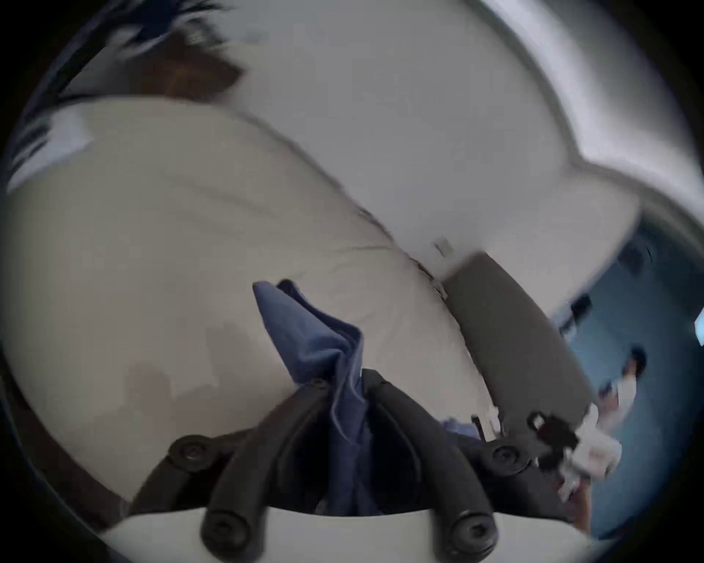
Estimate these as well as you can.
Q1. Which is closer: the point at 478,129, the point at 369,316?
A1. Should be the point at 369,316.

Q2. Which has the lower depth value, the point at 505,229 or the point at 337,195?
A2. The point at 337,195 is nearer the lens.

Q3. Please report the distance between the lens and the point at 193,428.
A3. Looks like 118 mm.

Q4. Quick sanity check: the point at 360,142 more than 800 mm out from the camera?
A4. yes

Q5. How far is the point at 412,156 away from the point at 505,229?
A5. ~990 mm

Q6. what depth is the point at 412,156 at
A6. That's 1161 mm.

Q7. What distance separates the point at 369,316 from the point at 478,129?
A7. They're about 1485 mm apart.

